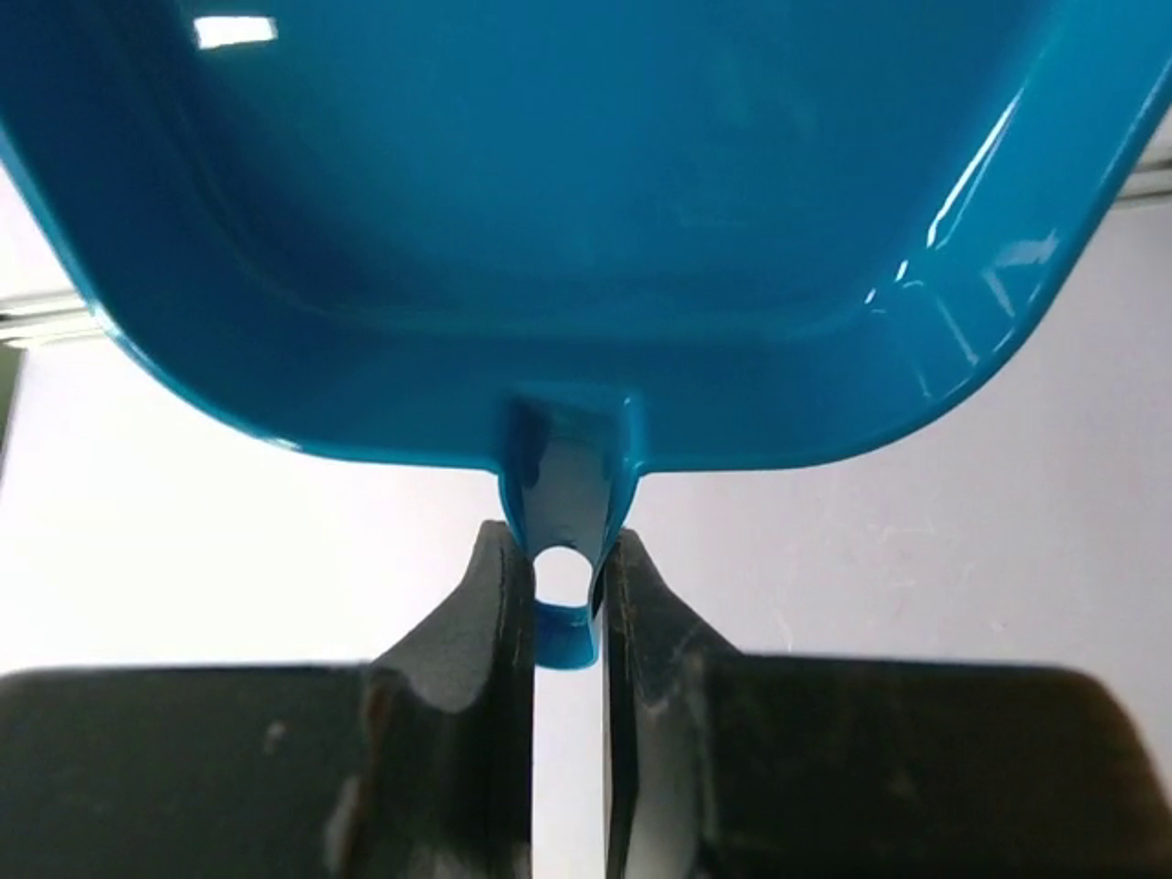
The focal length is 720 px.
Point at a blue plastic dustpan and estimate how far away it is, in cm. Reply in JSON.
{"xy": [568, 248], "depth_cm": 11.0}
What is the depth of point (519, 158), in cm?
10.1
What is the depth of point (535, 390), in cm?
11.1
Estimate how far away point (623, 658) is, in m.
0.08
